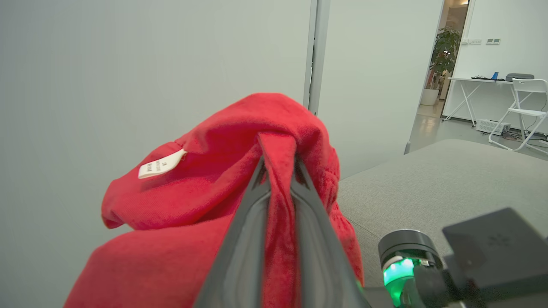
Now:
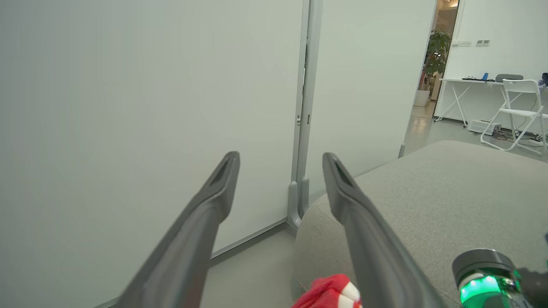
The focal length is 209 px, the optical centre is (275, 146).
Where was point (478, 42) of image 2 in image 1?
[489, 40]
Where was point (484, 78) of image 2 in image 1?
[494, 78]
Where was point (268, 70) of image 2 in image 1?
[277, 69]
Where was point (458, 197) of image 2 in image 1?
[457, 192]
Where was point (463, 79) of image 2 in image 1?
[472, 78]
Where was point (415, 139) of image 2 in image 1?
[422, 138]
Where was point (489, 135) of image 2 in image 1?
[498, 135]
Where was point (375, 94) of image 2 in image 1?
[380, 93]
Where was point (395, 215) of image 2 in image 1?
[395, 206]
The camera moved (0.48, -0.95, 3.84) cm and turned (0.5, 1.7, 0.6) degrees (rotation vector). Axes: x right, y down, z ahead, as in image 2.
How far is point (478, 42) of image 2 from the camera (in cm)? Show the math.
Same point in image 1: (489, 40)
Lens distortion: too large to triangulate
Depth by eye ≈ 287.6 cm
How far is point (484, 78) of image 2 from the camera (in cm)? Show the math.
Same point in image 1: (494, 78)
Lens distortion: too large to triangulate
Depth by eye ≈ 284.9 cm
